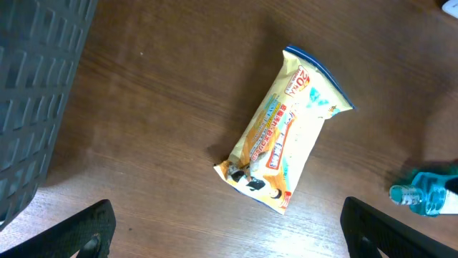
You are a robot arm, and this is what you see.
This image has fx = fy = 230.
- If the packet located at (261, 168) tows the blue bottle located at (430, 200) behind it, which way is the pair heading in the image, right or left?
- Left.
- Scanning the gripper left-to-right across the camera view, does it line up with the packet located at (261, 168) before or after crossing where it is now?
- After.
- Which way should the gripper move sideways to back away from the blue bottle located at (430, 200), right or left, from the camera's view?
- Left.
